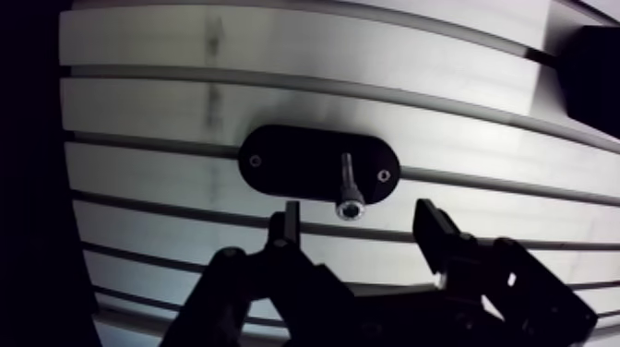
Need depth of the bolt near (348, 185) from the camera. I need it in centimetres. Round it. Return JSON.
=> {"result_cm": 19}
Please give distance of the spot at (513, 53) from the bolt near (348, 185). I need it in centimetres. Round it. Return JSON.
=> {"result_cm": 15}
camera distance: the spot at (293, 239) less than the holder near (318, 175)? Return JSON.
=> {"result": true}
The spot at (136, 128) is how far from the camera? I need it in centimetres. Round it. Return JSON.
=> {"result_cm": 23}
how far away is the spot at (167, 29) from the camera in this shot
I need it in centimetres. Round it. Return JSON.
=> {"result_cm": 20}
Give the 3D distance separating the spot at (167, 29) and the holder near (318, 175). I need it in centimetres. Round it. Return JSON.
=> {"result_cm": 13}
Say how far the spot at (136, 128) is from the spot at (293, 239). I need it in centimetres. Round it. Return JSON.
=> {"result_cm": 15}
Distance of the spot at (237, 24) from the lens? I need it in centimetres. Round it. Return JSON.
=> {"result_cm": 20}
